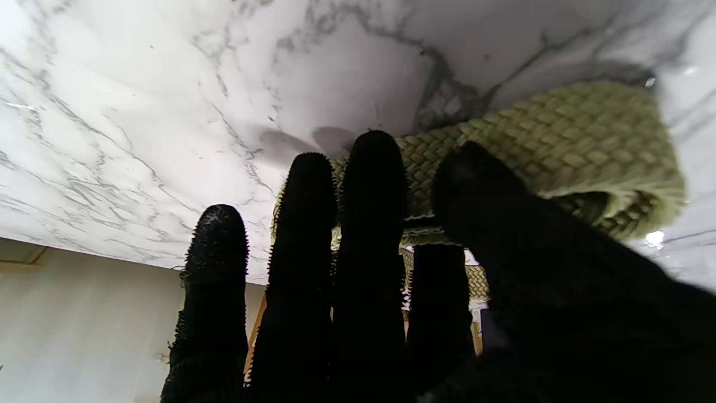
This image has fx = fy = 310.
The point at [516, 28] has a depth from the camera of 7.7 centimetres.
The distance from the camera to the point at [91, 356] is 40.5 centimetres.
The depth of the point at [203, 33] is 8.6 centimetres.
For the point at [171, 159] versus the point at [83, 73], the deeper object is the point at [171, 159].
